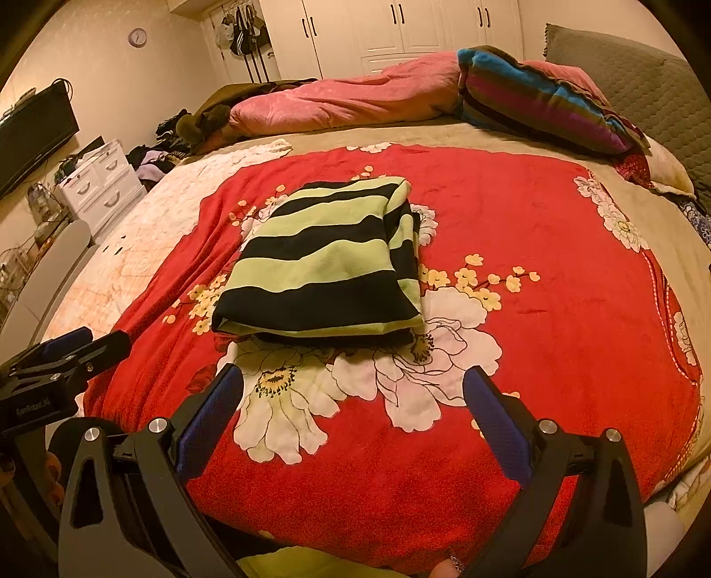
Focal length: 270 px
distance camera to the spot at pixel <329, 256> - 9.6 inches
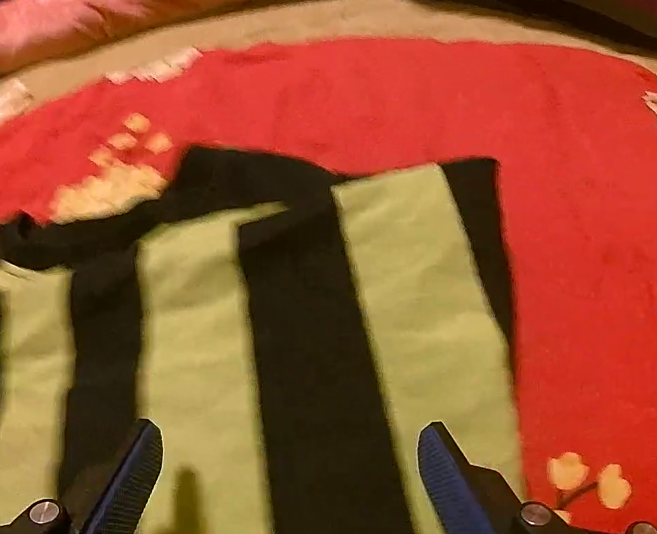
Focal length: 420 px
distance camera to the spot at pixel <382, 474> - 4.6 inches
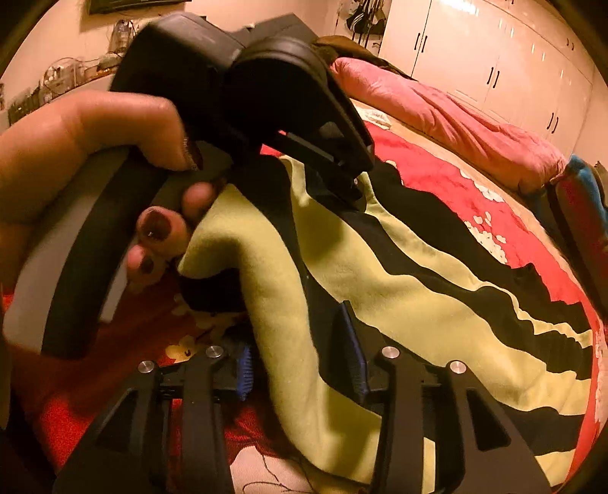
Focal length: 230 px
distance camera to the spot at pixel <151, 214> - 2.5 inches
